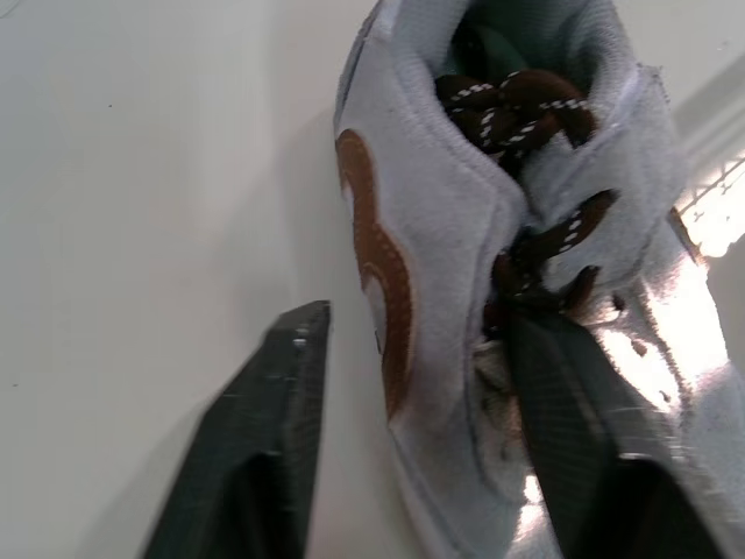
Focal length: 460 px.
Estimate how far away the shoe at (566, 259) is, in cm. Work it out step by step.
Physical size ≈ 6.3 cm
Endpoints: (369, 298), (686, 236)
Size in the image = √((686 − 369)² + (298 − 236)²) = 323 px
Distance = focal length × physical size ÷ size in the image = 460 × 6.3 ÷ 323 = 9.0 cm
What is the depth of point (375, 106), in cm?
8.8
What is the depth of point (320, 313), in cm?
9.1
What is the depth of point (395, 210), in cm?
8.5
